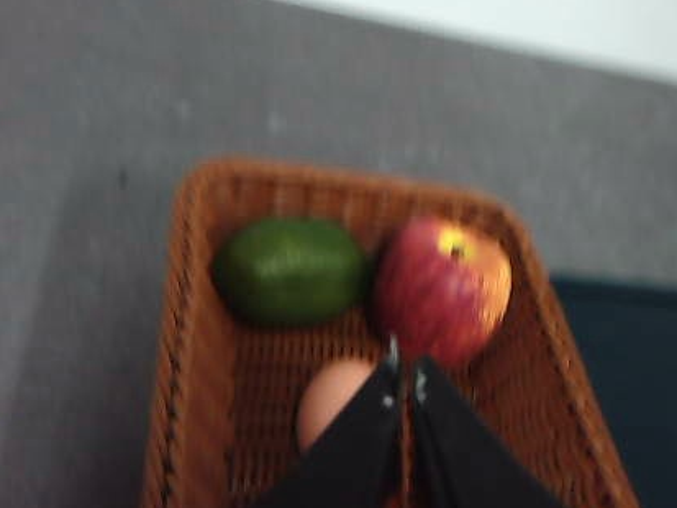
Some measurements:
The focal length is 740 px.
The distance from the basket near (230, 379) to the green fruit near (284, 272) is 6 centimeters.
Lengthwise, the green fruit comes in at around 8 centimeters.
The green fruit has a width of 5 centimeters.
